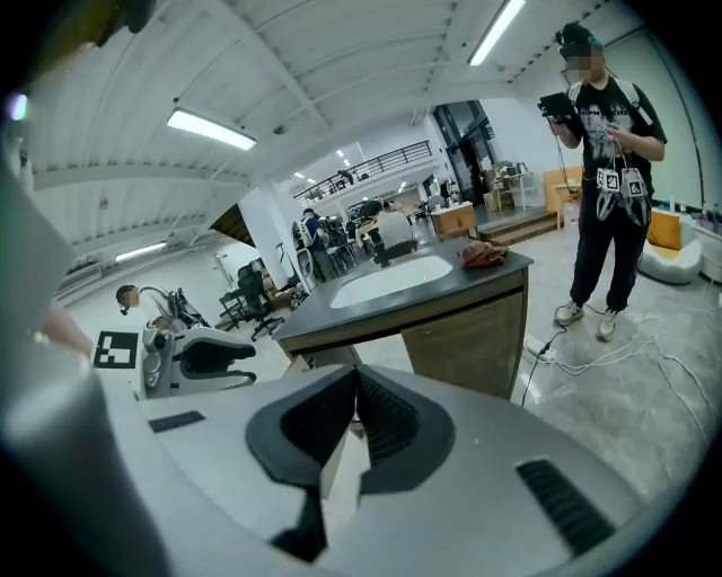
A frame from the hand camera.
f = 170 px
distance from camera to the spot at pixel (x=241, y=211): 325.9 cm
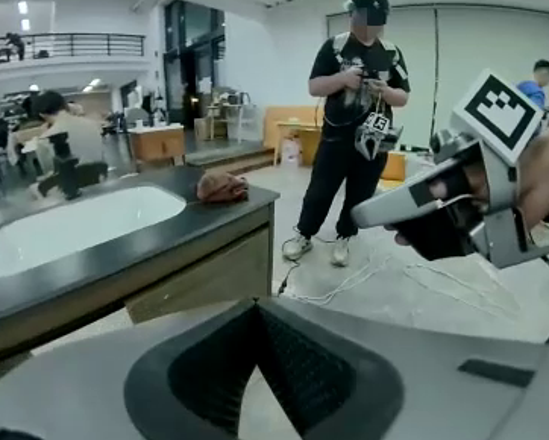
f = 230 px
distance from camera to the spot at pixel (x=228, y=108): 397.0 cm
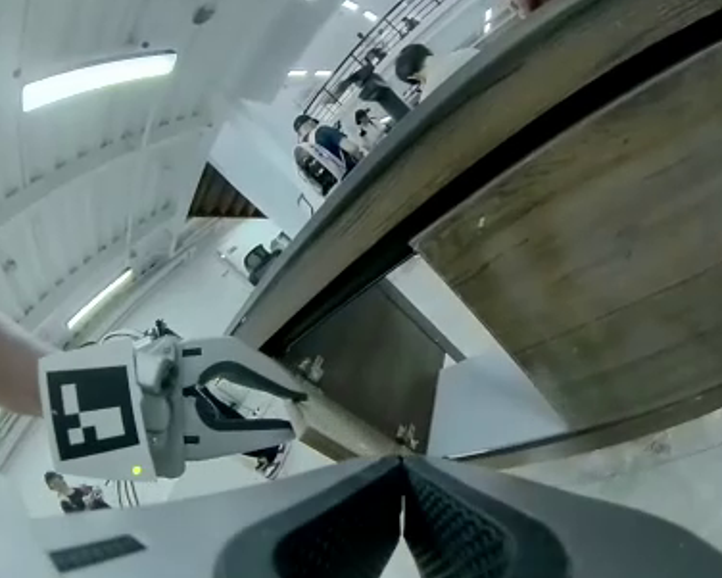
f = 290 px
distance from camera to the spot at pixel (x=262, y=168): 358.8 cm
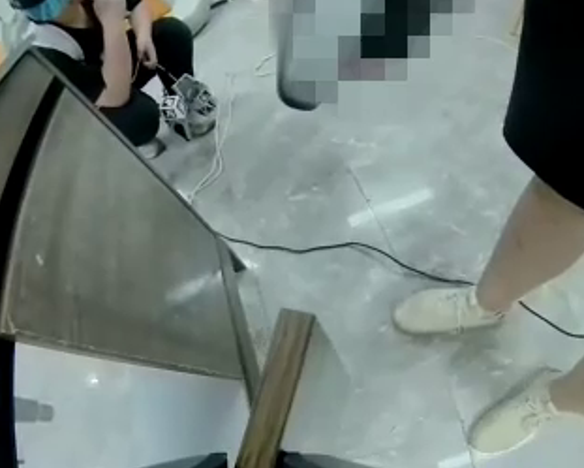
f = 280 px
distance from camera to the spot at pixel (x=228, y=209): 97.7 cm
